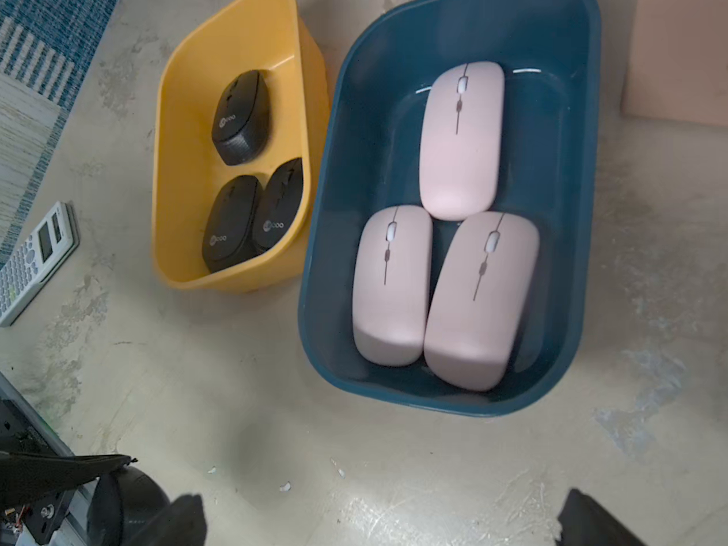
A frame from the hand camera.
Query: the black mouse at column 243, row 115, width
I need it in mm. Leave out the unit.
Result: 55
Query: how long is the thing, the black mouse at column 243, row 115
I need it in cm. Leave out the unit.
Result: 8.6
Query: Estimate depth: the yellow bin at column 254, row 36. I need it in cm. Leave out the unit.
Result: 37.1
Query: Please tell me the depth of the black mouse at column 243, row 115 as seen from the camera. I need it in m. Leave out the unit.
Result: 0.370
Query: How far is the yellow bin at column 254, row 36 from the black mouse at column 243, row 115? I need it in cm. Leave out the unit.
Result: 7.2
